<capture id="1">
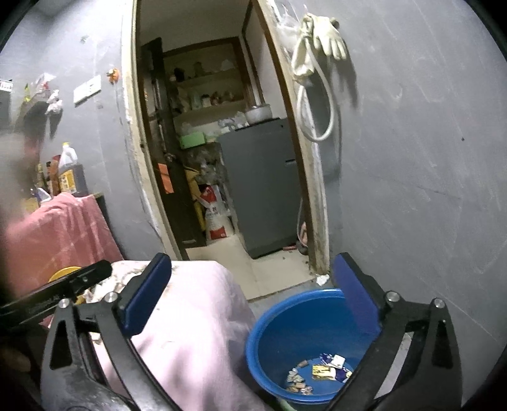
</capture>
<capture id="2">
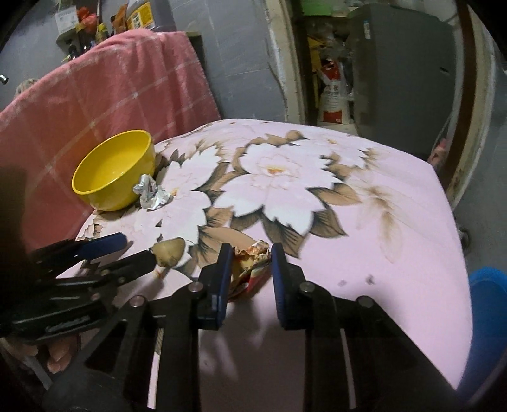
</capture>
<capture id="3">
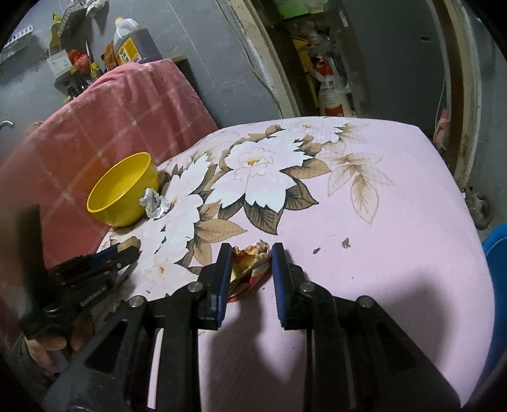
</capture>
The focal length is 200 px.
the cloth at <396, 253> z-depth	81 millimeters
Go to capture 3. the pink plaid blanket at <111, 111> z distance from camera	283 millimeters
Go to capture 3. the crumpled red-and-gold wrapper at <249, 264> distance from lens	117 millimeters
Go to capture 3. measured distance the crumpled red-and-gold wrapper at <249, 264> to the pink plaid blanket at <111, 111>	389 millimeters
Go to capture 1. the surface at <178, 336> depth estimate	228 millimeters
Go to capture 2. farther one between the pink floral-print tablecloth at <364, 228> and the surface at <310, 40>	the surface at <310, 40>
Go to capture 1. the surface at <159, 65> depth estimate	1279 millimeters
